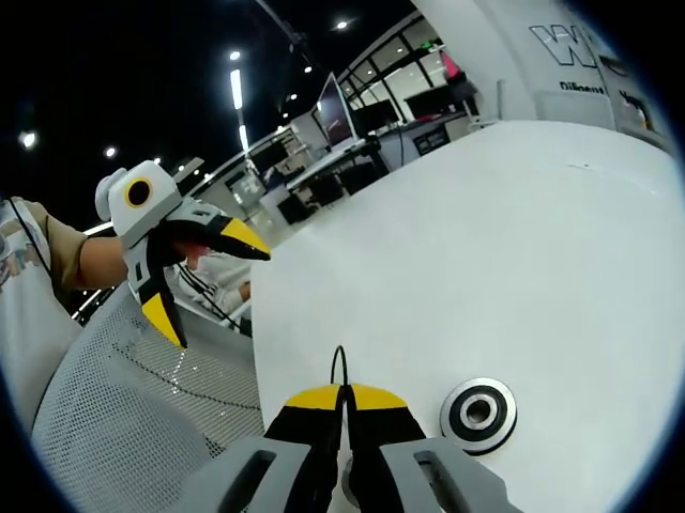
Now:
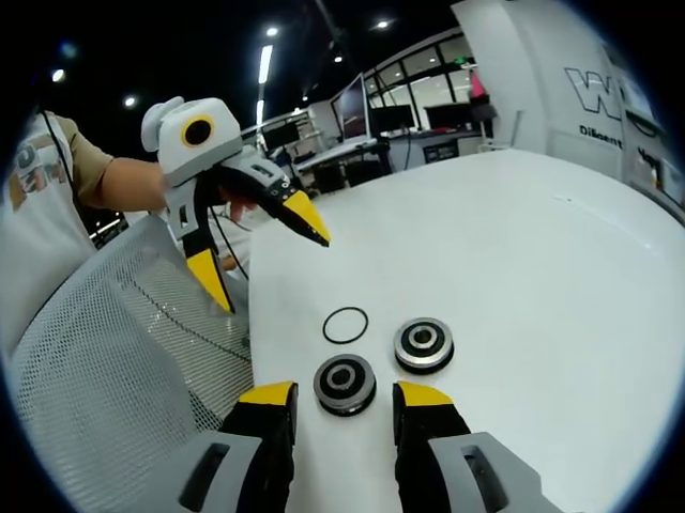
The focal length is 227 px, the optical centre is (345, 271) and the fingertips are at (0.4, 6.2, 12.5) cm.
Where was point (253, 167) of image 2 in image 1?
[194, 213]
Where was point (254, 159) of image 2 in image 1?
[194, 206]
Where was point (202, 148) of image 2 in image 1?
[146, 206]
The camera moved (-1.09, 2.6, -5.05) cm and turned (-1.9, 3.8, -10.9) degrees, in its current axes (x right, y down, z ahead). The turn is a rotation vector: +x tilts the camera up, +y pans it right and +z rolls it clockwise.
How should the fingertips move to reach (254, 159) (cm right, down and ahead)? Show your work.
Match in image 1: (194, 206)
Lens distortion: too large to triangulate
Depth ≈ 17.5 cm
Right of the camera ≈ -8.2 cm
Down from the camera ≈ -10.1 cm
Offset = (right, down, depth) - fingertips = (-8.2, -10.1, 17.5) - (0.4, 6.2, 12.5) = (-8.6, -16.3, 5.0) cm
Between the fingers? no
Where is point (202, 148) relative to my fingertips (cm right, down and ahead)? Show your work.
Match in image 1: (146, 206)
Lens distortion: too large to triangulate
Depth ≈ 13.8 cm
Right of the camera ≈ -11.6 cm
Down from the camera ≈ -10.1 cm
Offset = (right, down, depth) - fingertips = (-11.6, -10.1, 13.8) - (0.4, 6.2, 12.5) = (-12.0, -16.3, 1.3) cm
Between the fingers? no
